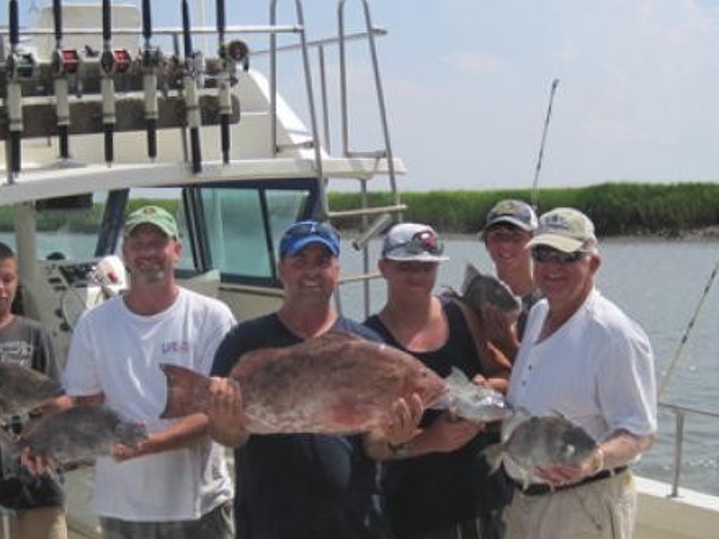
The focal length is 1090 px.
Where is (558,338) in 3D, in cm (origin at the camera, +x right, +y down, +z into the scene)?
(63, 22, 354)

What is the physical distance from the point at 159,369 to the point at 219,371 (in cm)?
43

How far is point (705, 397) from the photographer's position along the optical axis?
12.4 metres

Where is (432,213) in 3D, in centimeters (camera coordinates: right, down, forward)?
(132, -102, 2004)

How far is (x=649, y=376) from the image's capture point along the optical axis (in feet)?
11.5

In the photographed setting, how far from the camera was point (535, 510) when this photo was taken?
368 cm

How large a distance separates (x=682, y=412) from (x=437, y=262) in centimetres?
230

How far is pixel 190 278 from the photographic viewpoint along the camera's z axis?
7.10m

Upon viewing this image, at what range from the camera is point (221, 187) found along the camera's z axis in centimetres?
723

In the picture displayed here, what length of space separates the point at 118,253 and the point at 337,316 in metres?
3.62

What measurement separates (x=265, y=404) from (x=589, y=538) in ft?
4.05

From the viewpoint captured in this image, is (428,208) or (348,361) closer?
(348,361)

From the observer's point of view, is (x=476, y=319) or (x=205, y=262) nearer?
(x=476, y=319)

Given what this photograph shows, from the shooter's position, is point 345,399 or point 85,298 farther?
point 85,298

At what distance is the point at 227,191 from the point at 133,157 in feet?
2.60

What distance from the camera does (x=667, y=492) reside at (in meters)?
5.57

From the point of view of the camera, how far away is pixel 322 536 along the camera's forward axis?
3432 millimetres

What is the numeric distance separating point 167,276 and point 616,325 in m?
1.53

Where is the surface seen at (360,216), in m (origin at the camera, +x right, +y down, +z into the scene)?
(0.00, -0.29, 5.89)

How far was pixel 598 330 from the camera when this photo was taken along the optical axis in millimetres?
3483

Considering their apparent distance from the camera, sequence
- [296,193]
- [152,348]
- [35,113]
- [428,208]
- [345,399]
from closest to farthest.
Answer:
[345,399] → [152,348] → [35,113] → [296,193] → [428,208]

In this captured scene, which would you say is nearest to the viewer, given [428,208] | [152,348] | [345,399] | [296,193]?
[345,399]

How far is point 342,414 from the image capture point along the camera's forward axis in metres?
3.20
